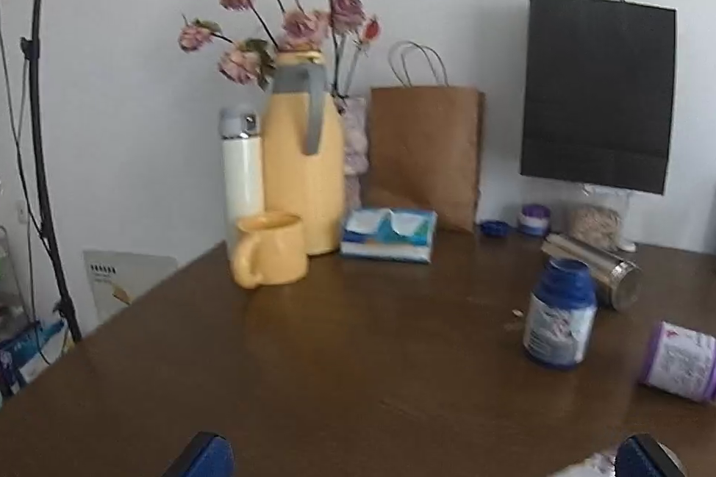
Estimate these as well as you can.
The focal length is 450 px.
**Which side of the yellow jug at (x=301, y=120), left or right in the image, would need padding to protect it from a sideways knock against the purple bottle at (x=684, y=362)?**
Right

**If the arm reached for the image centre instead of the blue jar, which way would it need to shift to reach the blue jar, right or left?**
Right

**If the photo is flipped horizontally, on which side of the blue jar would the yellow jug appear: left or right?**
Right

**If this photo were printed on thin paper, held up to a light and viewed from the back, on which side would the purple bottle at (x=684, y=362) be: right or left?**
Left

